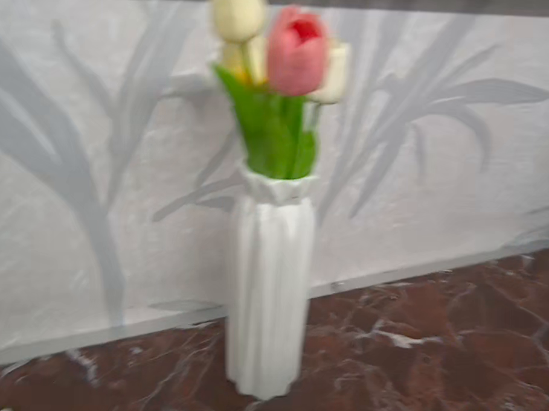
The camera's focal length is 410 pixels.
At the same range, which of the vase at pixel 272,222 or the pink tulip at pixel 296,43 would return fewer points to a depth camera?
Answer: The pink tulip.
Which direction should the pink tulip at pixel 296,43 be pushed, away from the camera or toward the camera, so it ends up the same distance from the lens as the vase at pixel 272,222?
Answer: Away from the camera.
